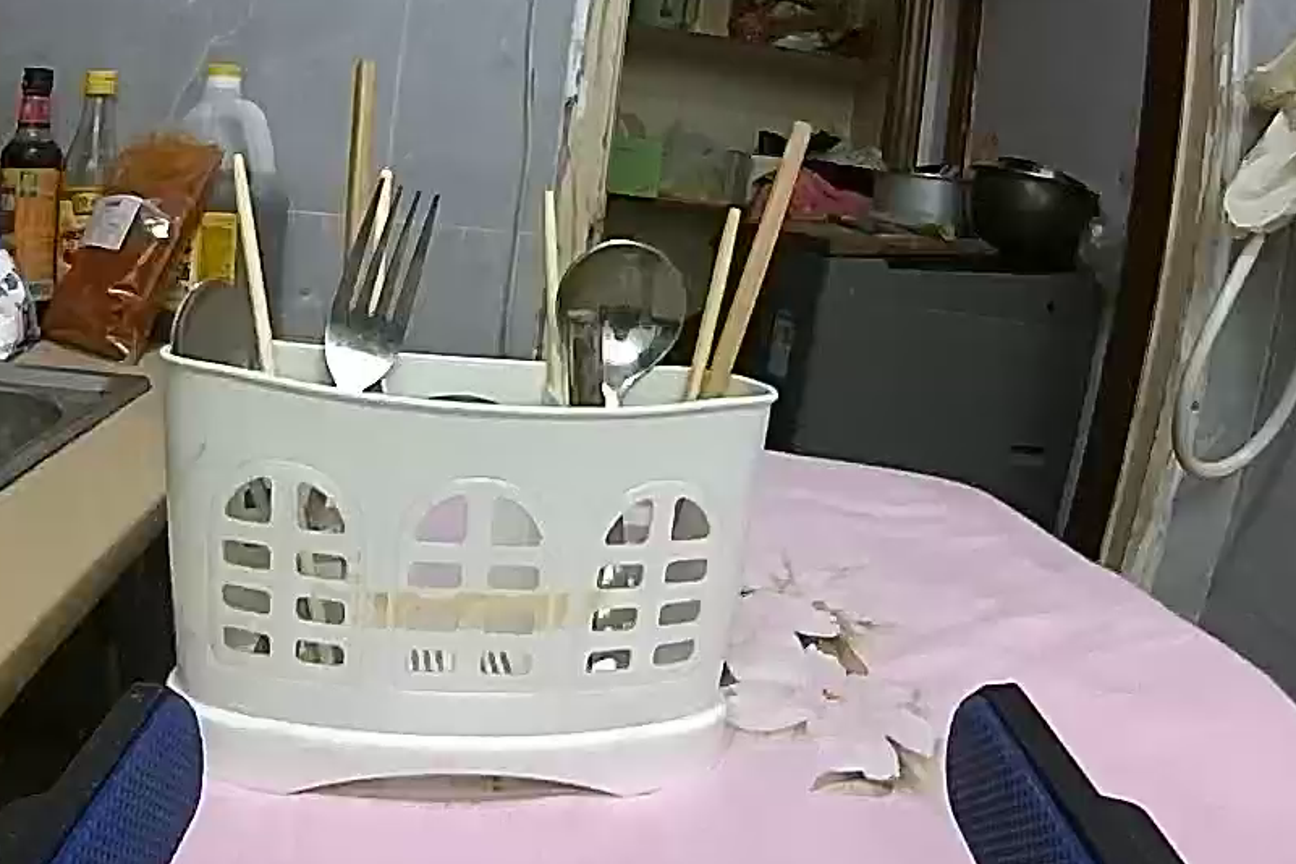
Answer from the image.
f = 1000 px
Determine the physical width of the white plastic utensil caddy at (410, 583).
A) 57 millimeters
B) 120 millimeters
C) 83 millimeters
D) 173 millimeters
D)
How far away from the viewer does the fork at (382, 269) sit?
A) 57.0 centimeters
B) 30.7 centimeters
B)
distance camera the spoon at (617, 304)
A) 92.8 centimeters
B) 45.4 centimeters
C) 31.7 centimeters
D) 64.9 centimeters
C)
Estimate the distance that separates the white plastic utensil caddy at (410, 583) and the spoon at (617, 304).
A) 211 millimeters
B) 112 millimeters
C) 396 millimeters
B)
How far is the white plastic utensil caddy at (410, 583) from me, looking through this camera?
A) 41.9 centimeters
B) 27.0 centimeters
B)
